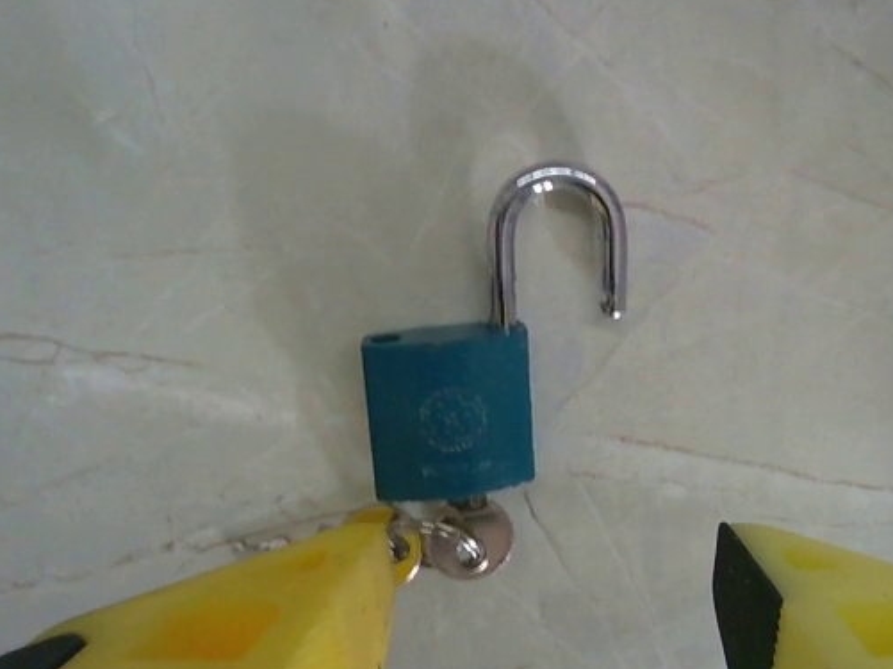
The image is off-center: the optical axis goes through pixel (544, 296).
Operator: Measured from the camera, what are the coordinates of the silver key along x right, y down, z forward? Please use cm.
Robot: (-1.3, 4.0, 11.5)
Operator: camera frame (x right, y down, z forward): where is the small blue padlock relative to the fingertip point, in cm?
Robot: (-1.5, -2.2, 0.8)
